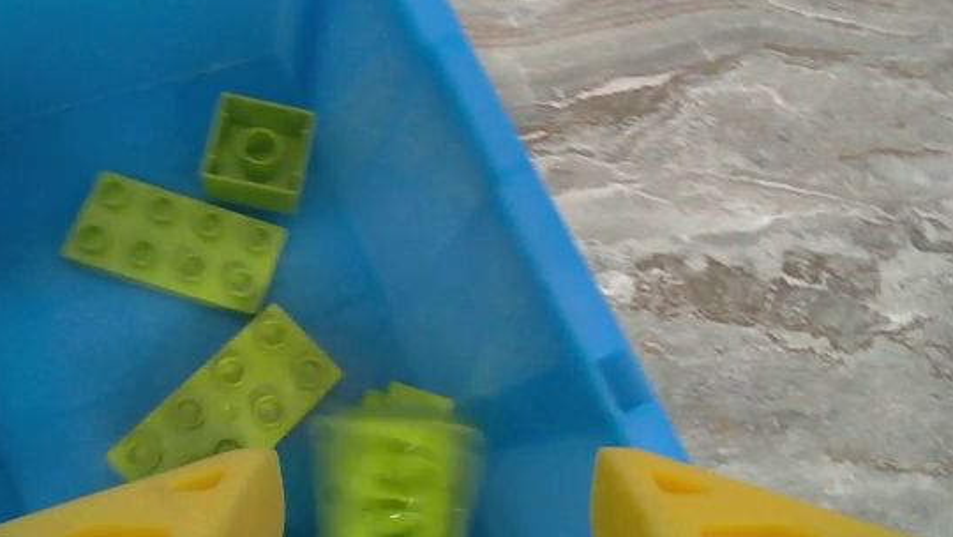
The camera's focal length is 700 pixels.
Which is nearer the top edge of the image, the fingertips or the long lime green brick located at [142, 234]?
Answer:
the long lime green brick located at [142, 234]
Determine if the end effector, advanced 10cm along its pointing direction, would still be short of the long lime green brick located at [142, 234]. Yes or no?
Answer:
yes
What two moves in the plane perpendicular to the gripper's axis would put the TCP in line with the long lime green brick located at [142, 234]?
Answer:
left by 9.5cm; down by 2.7cm
